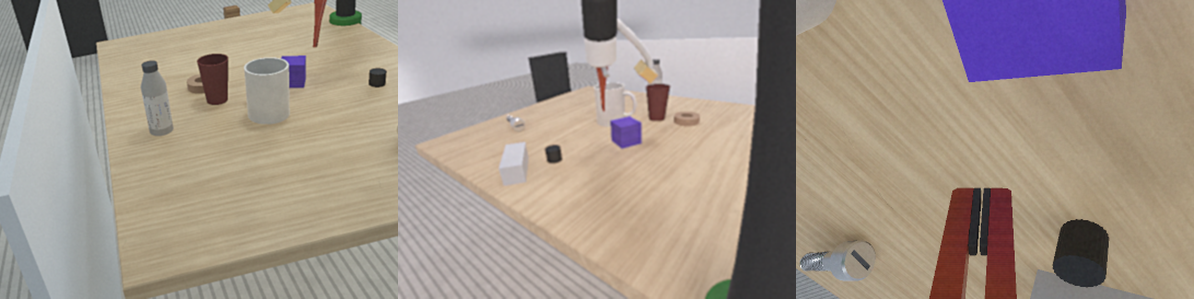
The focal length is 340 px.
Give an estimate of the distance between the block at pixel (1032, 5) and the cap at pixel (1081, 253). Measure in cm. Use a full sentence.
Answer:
As the crow flies, the block at pixel (1032, 5) to the cap at pixel (1081, 253) is 15.8 cm.
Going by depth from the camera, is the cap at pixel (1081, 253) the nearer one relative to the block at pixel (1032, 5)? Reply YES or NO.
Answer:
NO
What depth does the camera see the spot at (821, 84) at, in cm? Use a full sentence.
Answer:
Looking through the camera, the spot at (821, 84) is about 23.0 cm away.
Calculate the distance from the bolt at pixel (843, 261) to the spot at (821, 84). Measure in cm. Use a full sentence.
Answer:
The actual distance between the bolt at pixel (843, 261) and the spot at (821, 84) is close to 17.6 cm.
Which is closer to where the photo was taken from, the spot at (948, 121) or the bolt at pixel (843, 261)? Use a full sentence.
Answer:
Of the spot at (948, 121) and the bolt at pixel (843, 261), the one in front from the camera's view is the spot at (948, 121).
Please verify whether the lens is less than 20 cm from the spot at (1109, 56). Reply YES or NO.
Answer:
YES
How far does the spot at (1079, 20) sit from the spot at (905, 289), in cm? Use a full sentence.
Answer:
The distance separating the spot at (905, 289) and the spot at (1079, 20) is roughly 38.0 cm.
